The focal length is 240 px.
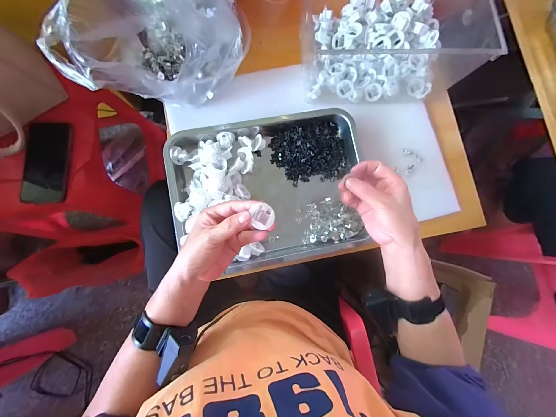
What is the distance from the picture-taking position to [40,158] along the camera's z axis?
1.872 feet

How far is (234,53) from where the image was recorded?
0.437 meters

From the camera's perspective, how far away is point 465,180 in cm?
53.2

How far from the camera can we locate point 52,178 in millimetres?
616

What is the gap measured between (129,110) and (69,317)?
36.36 inches

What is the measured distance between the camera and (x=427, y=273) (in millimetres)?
340

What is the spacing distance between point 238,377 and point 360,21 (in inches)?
25.21

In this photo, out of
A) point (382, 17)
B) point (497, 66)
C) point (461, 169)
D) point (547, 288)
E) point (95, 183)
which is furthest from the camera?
point (497, 66)

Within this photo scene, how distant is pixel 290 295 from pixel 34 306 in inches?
50.55

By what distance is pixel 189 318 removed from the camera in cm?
34.4

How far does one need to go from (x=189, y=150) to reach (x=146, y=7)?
0.853 feet

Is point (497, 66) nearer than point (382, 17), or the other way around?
point (382, 17)

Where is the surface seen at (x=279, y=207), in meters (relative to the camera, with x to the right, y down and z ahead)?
(0.004, -0.003, 0.477)

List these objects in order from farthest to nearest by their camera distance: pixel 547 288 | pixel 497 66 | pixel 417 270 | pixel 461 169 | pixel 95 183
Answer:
pixel 497 66, pixel 95 183, pixel 547 288, pixel 461 169, pixel 417 270

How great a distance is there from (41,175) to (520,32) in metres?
1.250

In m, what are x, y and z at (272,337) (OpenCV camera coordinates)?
(-0.008, 0.184, 0.336)

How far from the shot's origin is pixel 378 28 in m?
0.472

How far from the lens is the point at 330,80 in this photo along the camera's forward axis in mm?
502

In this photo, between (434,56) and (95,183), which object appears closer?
(434,56)

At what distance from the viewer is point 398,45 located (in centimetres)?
48.2

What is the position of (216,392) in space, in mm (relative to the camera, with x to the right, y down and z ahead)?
(-66, 198, 254)

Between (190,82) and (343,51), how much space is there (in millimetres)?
324

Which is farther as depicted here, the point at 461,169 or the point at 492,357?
the point at 492,357
